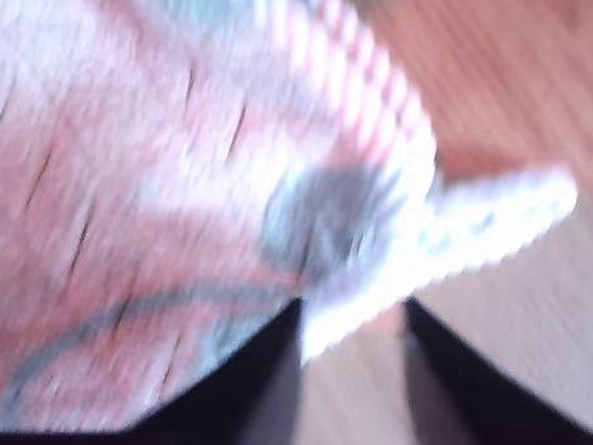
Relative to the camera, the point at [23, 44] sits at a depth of 14.9cm.
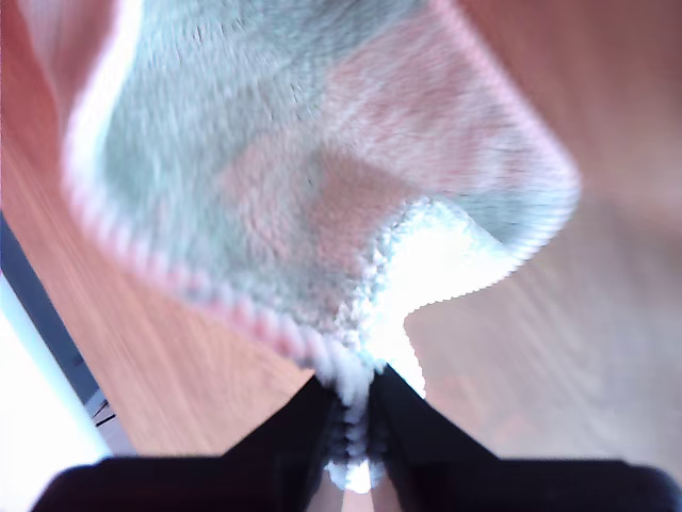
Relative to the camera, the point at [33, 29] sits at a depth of 26.5cm.
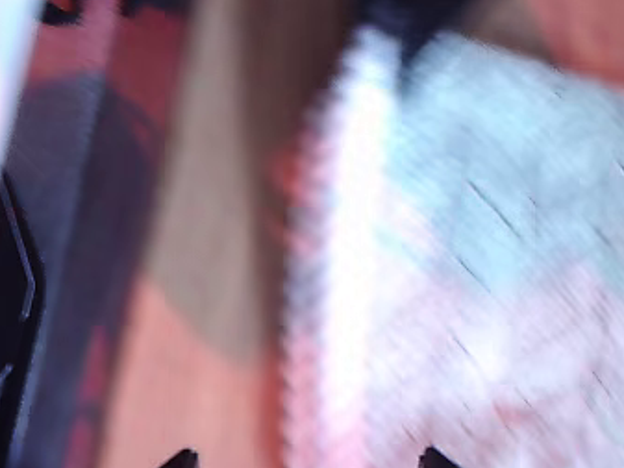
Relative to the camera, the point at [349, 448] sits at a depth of 18.0cm.
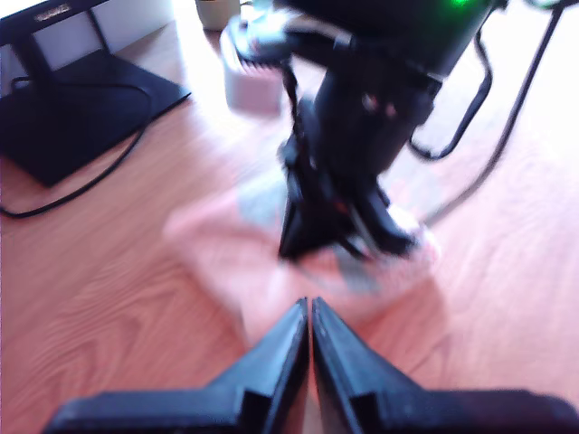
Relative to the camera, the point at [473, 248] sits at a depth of 30.1cm.
